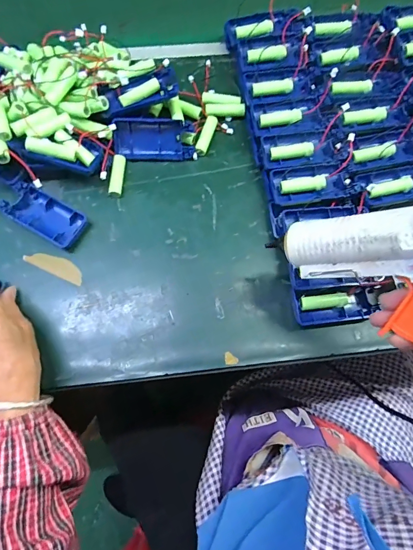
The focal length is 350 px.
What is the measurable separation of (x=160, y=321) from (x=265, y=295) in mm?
116

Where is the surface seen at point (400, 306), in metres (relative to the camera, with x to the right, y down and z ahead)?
(0.148, 0.024, 0.267)

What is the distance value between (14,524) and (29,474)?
3.9 centimetres

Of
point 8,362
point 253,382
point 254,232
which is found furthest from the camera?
point 253,382

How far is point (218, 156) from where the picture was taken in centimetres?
43.4

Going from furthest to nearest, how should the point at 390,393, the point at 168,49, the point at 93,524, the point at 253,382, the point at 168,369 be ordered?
the point at 93,524 → the point at 253,382 → the point at 390,393 → the point at 168,49 → the point at 168,369

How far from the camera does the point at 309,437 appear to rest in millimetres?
499

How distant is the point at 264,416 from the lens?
22.02 inches

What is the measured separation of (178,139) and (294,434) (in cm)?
43.2

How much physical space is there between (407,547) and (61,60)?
0.546m

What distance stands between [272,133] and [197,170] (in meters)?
0.098

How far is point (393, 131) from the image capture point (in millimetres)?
415

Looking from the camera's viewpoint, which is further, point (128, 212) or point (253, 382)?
point (253, 382)

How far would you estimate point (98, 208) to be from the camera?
408mm

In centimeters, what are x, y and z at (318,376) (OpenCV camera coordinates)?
(18.7, 17.0, 58.9)

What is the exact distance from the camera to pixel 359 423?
518mm

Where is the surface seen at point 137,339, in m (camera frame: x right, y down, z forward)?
(-0.071, 0.067, 0.365)

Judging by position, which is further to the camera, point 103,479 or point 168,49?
point 103,479

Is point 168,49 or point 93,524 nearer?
point 168,49

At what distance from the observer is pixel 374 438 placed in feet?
1.644

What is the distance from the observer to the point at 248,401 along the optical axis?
1.918 ft

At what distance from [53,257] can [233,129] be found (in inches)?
10.48

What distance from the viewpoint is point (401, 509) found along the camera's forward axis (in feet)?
0.994
